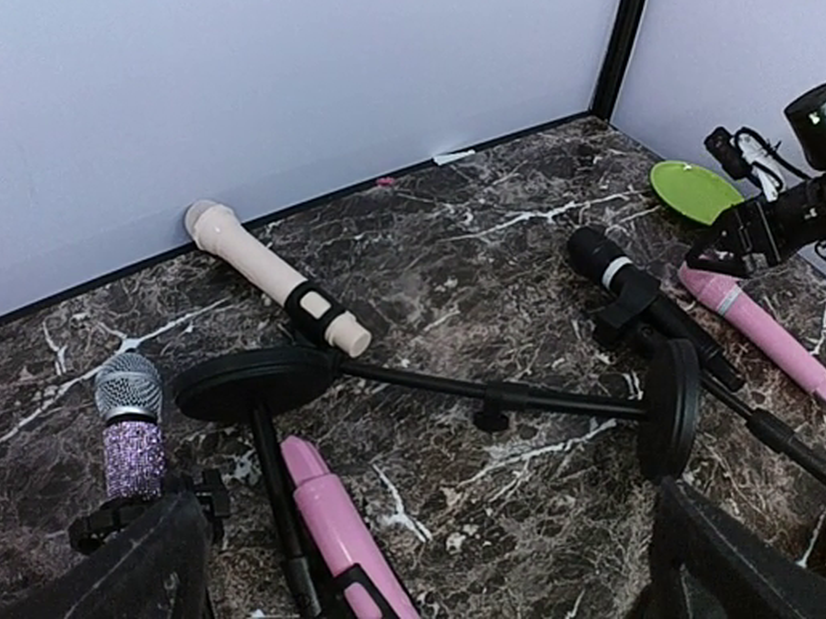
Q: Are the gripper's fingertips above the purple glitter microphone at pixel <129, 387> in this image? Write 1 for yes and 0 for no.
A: 0.
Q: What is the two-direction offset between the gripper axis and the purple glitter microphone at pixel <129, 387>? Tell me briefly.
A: Shift 19.1 cm to the left and 13.2 cm down.
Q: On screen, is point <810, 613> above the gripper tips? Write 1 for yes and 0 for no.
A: 0.
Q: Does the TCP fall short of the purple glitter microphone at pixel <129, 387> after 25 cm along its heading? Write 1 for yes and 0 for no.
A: 0
